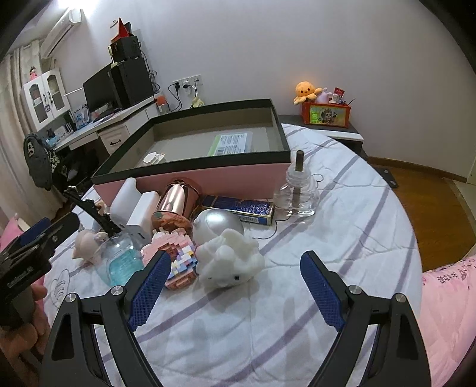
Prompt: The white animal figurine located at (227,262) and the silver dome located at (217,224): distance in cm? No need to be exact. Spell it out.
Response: four centimetres

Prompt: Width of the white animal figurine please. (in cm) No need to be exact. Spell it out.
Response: five centimetres

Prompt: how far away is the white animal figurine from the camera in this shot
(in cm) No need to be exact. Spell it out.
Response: twelve centimetres

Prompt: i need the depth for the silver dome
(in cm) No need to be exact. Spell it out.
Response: fifteen centimetres

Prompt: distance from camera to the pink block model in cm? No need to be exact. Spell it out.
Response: fifteen centimetres

